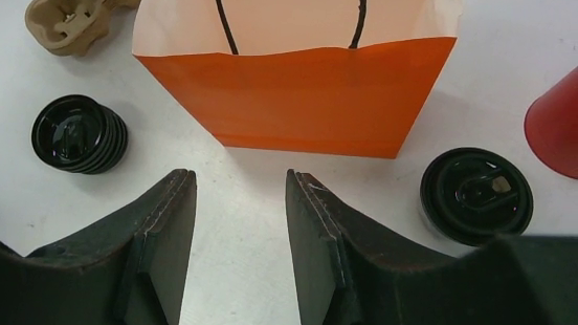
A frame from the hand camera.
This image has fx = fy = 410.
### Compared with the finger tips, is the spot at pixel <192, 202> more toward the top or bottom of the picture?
Bottom

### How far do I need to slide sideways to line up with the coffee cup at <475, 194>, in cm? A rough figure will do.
Right by 21 cm

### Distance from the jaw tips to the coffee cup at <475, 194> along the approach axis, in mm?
86 mm

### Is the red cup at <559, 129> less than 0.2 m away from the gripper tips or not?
No

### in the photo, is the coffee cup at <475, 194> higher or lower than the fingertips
Lower

